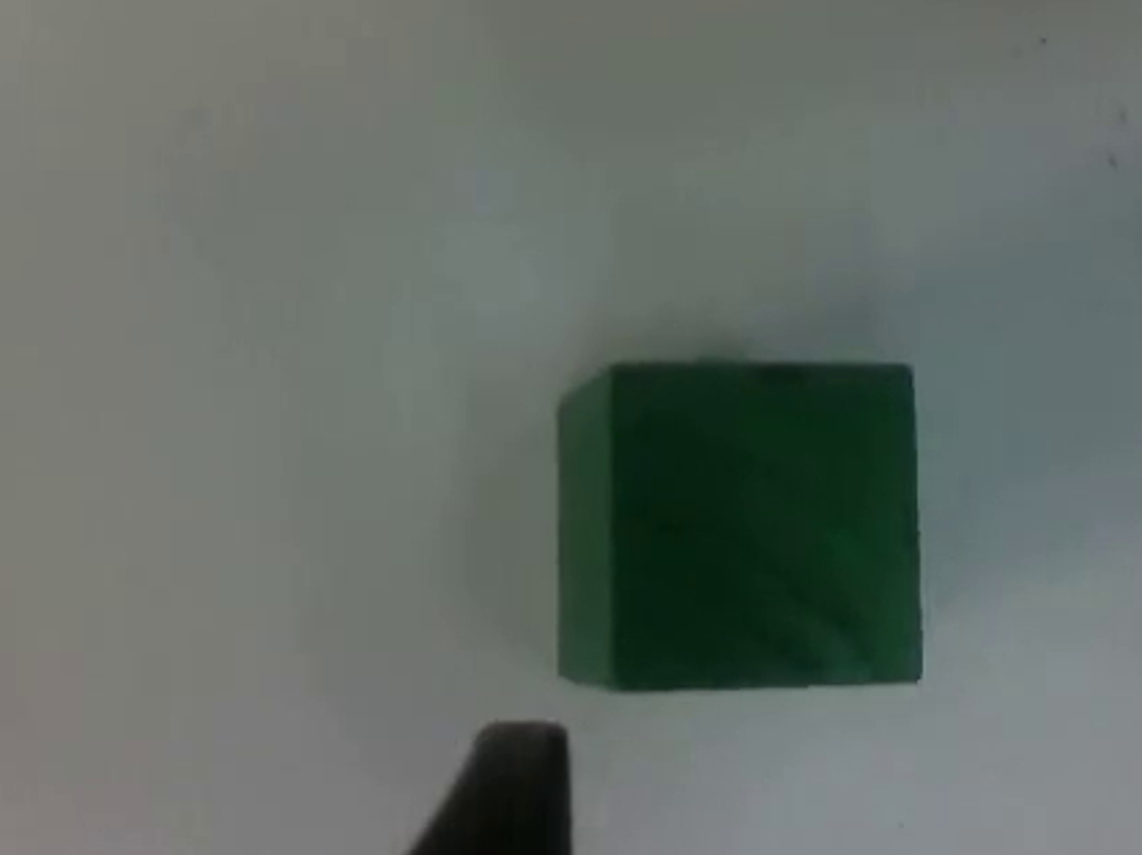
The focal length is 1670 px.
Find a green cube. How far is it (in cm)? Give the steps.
Pixel: (738, 497)
Endpoints: (740, 365), (740, 686)
Size in pixels = 686 - 365 = 321 px
Actual size ~ 4.8 cm
Distance = focal length * actual size / size in pixels = 1670 * 4.8 / 321 = 25.0 cm
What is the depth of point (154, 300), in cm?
29.1
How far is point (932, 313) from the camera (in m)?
0.318
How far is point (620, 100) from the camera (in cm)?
31.2
